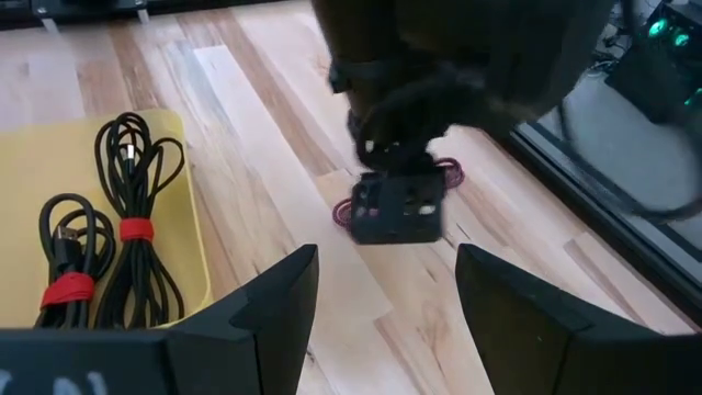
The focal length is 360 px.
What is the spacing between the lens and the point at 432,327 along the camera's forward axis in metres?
0.27

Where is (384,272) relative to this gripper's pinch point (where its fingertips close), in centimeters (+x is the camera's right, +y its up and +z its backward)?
(1.4, -4.2, -18.7)

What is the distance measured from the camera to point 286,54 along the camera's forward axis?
1.588 ft

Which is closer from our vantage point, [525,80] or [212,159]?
[525,80]

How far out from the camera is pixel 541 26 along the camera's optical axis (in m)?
0.11

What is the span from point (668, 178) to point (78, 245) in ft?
7.75

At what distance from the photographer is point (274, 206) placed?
0.32 metres

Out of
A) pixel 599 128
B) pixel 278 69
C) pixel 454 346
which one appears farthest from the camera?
pixel 599 128

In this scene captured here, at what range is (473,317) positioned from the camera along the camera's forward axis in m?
0.09

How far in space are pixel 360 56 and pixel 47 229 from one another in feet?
0.82

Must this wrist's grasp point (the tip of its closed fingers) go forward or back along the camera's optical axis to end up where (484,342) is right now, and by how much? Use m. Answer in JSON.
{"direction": "back", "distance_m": 0.022}

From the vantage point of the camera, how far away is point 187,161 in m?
0.34

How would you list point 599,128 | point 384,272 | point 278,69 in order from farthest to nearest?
point 599,128 → point 278,69 → point 384,272

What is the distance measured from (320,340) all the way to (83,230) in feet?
0.64

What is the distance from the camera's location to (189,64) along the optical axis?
443 mm

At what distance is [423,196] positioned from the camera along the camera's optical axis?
0.20 m

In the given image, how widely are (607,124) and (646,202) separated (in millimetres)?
582

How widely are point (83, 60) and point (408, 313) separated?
46.8 cm

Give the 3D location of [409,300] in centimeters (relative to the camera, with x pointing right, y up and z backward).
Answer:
(4.4, -8.0, -28.4)

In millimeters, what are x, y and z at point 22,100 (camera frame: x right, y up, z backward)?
(-346, 104, -365)

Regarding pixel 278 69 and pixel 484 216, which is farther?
pixel 278 69

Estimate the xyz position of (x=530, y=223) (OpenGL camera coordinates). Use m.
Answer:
(0.174, -0.023, -0.351)

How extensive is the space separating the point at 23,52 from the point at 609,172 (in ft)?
7.01

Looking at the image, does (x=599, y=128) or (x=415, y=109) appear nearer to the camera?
(x=415, y=109)

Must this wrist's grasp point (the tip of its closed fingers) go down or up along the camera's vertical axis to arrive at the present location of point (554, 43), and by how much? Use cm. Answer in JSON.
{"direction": "up", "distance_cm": 7.2}

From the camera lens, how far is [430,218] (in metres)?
0.20

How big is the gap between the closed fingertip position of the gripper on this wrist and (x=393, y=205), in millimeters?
96
